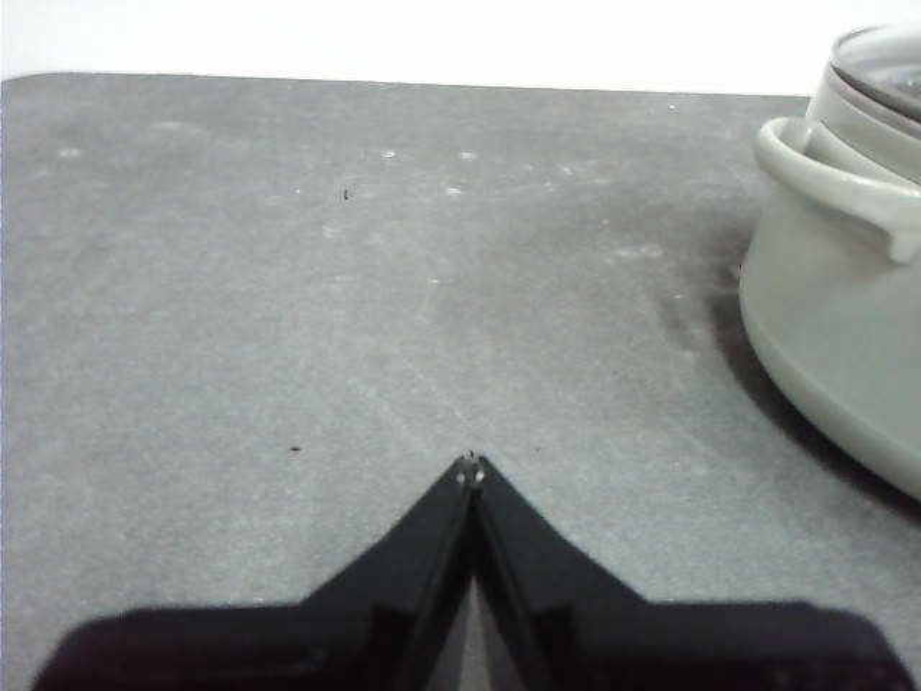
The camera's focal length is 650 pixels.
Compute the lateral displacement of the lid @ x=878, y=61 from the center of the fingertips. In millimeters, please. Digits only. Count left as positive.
-187
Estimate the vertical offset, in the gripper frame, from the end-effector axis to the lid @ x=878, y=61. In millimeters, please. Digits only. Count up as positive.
89
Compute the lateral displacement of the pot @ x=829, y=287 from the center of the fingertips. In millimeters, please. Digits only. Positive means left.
-138
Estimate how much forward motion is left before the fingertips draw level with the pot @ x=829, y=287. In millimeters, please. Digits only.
130
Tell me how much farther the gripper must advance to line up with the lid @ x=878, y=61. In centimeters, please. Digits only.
21.2
